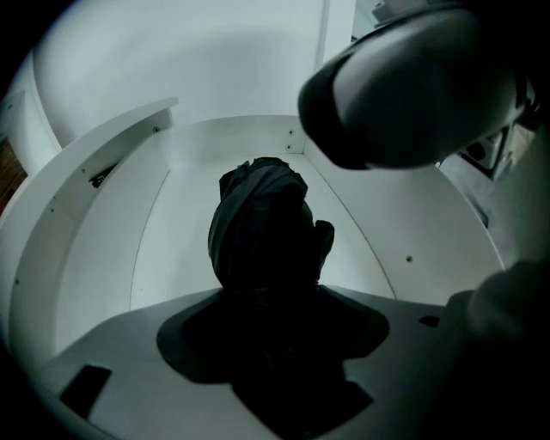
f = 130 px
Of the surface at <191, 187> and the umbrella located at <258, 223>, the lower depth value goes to the umbrella located at <258, 223>.
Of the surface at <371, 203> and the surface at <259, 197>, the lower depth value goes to the surface at <259, 197>.
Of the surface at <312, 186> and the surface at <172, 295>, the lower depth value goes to the surface at <172, 295>.
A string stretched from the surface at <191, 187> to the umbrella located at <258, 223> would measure 18 cm.
